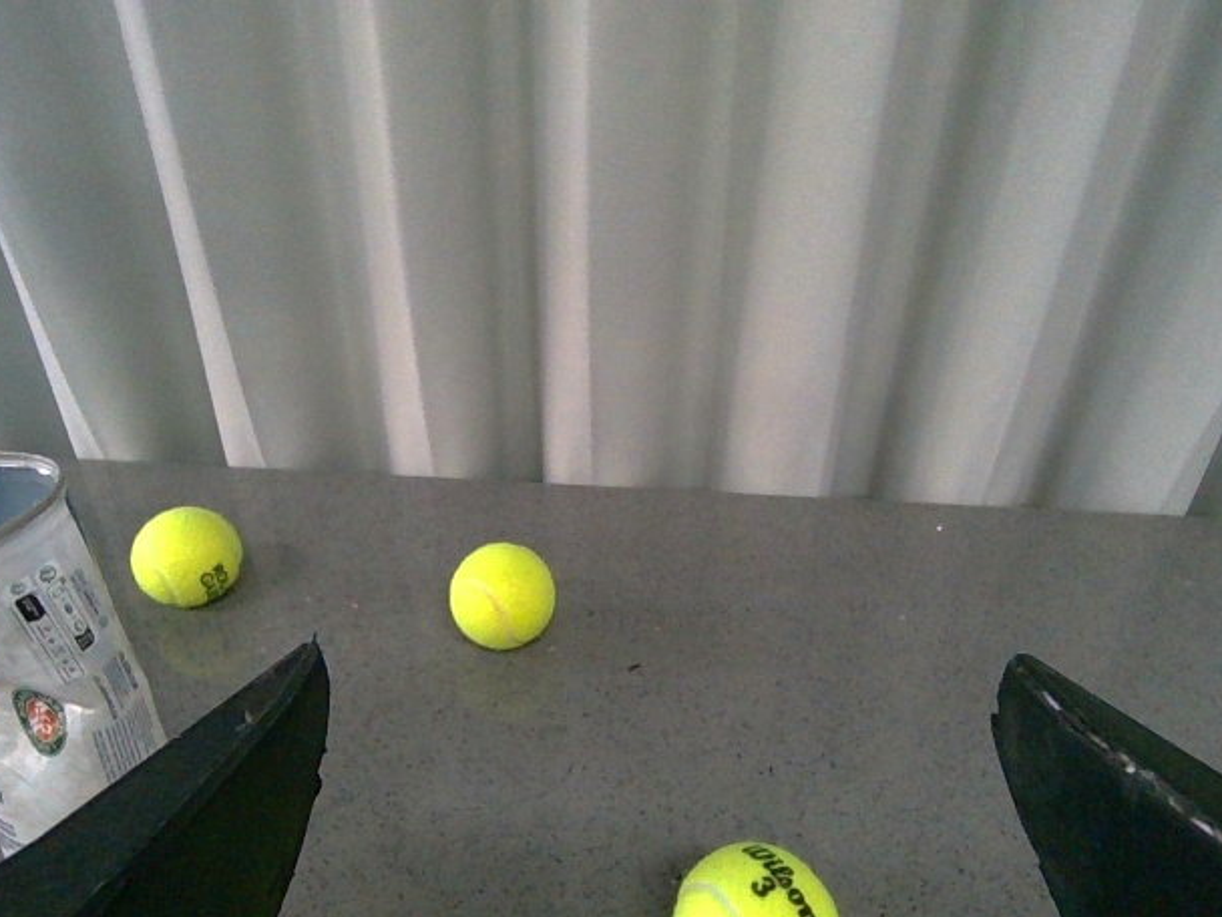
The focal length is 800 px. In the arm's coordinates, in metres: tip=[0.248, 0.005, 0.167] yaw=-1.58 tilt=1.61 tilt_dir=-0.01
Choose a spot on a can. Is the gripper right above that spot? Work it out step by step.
Can: pixel (45, 688)
Spot straight below the gripper: below the picture
Offset right in the picture ≈ -0.183 m
Offset up in the picture ≈ 0.114 m
Picture right, in the arm's axes = (cos(yaw), sin(yaw)) = (cos(-1.58), sin(-1.58)) = (-0.009, -1.000)
Picture up, in the arm's axes = (-sin(yaw), cos(yaw)) = (1.000, -0.009)
Move = offset right × picture right + offset up × picture up = -0.183 × (-0.009, -1.000) + 0.114 × (1.000, -0.009) = (0.116, 0.182) m
New position = tip + move = (0.248, 0.005) + (0.116, 0.182) = (0.364, 0.187) m
Length of the move = √(0.116² + 0.182²) = 0.216 m
Lined up (within 0.02 m)? 0.216 ≥ 0.02, so no
